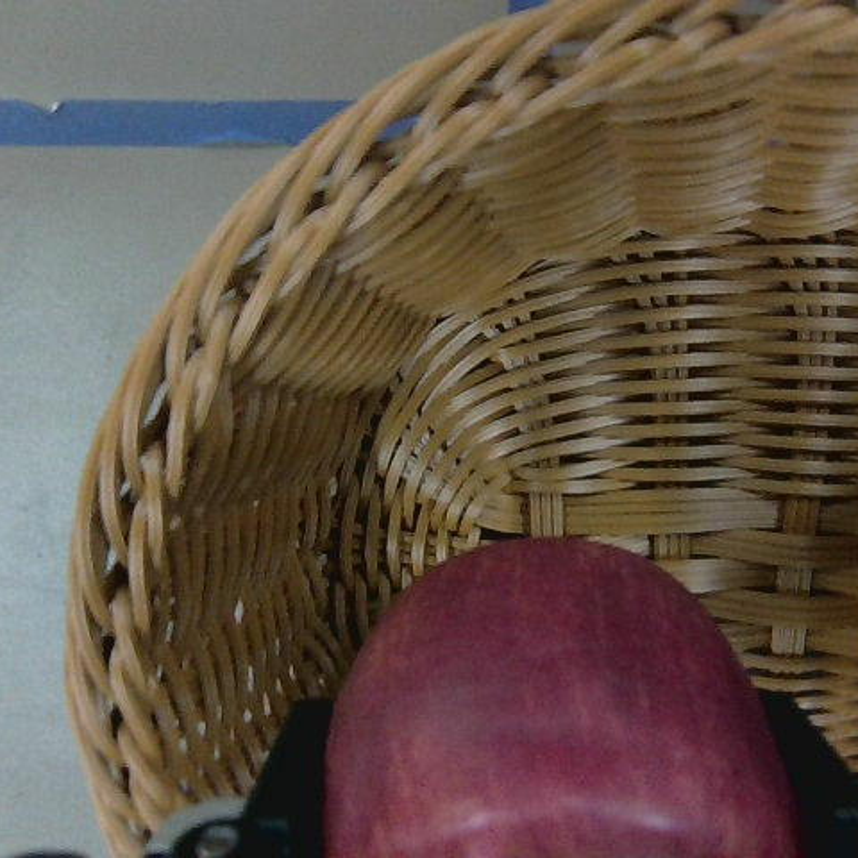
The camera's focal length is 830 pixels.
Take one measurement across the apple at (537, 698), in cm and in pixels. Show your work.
Physical size ≈ 6.7 cm
Endpoints: (338, 698), (758, 698)
Size in the image = 758 − 338 = 420 px
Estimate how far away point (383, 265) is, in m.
0.151
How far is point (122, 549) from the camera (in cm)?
14.1
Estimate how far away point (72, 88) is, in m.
0.184
